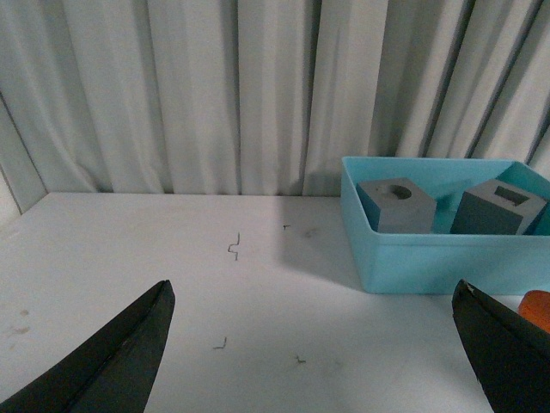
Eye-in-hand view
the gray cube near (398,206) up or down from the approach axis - down
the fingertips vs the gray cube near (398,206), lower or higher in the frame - lower
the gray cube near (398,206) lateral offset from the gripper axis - right: 17 centimetres
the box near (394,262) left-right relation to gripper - right
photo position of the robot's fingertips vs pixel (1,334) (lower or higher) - higher
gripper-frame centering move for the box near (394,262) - right: 14 centimetres; down: 20 centimetres
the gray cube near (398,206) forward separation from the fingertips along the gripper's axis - 35 centimetres
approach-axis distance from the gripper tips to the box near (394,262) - 26 centimetres
